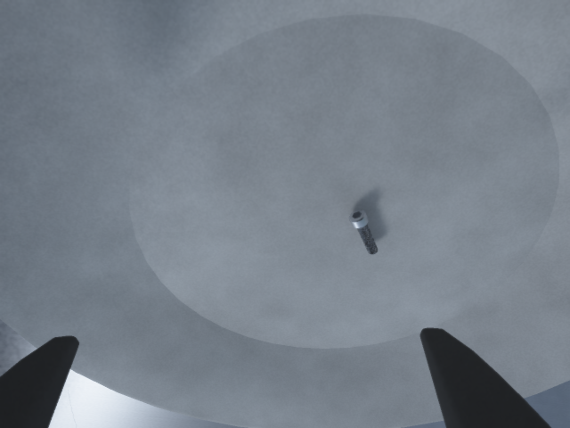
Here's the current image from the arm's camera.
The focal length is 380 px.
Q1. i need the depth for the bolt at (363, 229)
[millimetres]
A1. Around 134 mm.

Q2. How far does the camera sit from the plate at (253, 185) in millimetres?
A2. Around 128 mm.

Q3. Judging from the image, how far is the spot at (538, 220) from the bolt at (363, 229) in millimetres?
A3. Around 64 mm.

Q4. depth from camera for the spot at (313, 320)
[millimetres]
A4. Around 177 mm.

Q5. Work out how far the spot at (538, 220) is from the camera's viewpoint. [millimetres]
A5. Around 138 mm.

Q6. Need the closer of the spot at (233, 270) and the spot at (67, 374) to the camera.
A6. The spot at (67, 374).

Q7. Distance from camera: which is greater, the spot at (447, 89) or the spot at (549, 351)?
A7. The spot at (549, 351).

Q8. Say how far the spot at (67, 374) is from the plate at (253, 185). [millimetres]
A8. Around 77 mm.

